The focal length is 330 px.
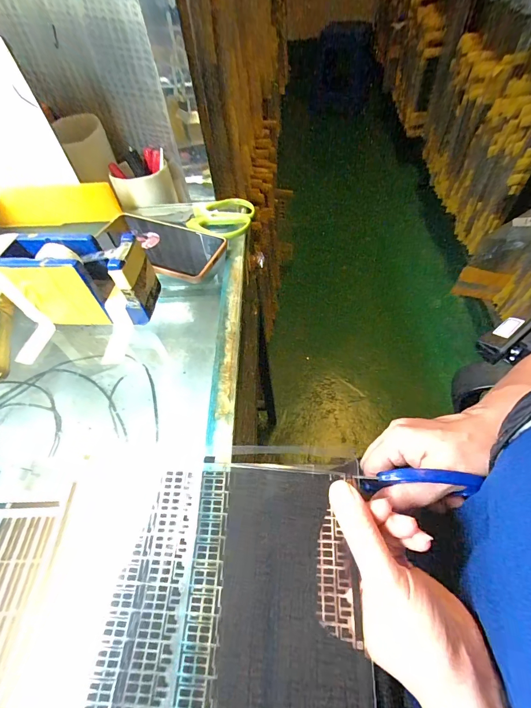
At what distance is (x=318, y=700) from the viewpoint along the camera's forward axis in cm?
18.2

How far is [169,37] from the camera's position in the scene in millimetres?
323

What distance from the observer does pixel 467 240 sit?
1.19 m

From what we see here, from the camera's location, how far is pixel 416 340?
3.735 ft

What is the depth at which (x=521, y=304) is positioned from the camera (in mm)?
913

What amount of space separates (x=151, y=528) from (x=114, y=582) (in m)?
0.04

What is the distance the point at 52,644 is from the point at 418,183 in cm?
201.3

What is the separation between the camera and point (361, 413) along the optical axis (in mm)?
1067

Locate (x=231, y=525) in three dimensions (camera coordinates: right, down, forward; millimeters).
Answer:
(-23, 116, 229)

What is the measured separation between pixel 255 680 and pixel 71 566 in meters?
0.14

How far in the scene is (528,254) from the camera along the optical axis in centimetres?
87.6

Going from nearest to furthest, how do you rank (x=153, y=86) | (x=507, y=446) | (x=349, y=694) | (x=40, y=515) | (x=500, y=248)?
1. (x=349, y=694)
2. (x=507, y=446)
3. (x=40, y=515)
4. (x=153, y=86)
5. (x=500, y=248)

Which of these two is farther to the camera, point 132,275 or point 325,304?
point 325,304

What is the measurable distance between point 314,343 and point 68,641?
1.07 m

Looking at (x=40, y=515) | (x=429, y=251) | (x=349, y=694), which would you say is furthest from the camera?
(x=429, y=251)

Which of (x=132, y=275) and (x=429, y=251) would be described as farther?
(x=429, y=251)

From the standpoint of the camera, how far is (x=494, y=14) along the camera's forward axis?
1088 mm

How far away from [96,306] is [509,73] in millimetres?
1439

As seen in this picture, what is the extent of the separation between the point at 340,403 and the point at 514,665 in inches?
36.91

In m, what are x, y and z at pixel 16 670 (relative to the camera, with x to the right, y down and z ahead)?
(-0.146, 0.185, 0.202)

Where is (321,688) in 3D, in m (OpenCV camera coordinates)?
(0.031, 0.182, 0.184)

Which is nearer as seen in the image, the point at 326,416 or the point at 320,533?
the point at 320,533

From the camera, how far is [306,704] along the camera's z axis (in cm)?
18.2
